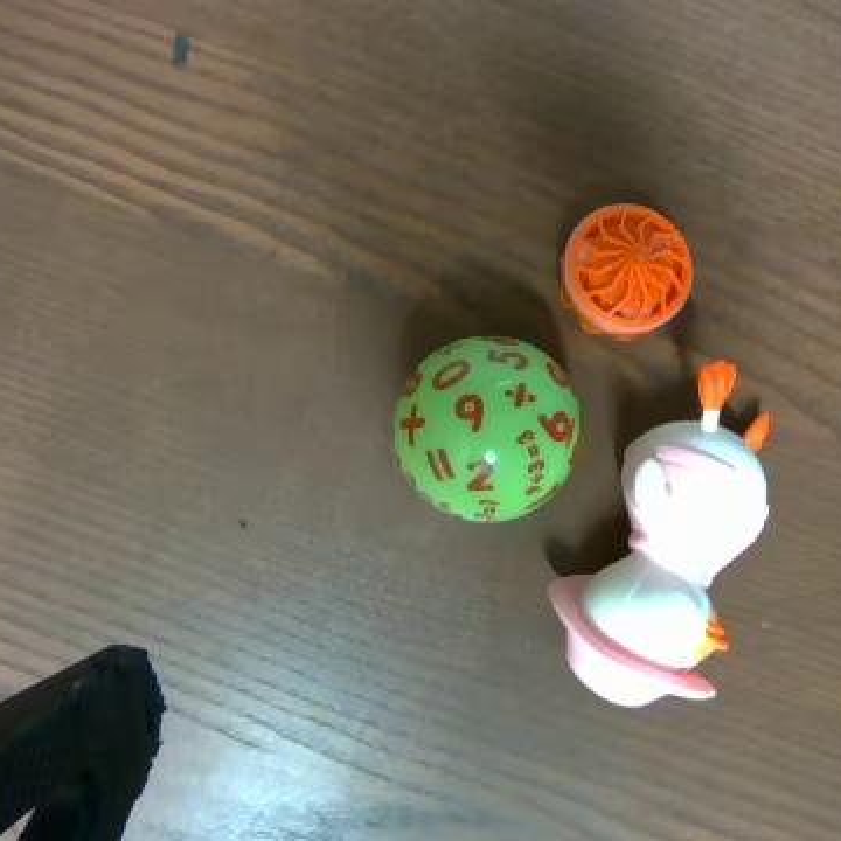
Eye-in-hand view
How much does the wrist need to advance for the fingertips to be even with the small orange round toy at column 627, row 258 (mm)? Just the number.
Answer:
225
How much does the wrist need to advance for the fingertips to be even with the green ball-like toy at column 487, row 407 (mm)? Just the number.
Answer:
149
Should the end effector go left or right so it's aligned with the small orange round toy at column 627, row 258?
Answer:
right
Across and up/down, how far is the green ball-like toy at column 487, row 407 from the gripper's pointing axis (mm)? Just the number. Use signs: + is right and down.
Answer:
(-5, 30)
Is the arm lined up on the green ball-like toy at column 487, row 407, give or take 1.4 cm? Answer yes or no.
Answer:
no
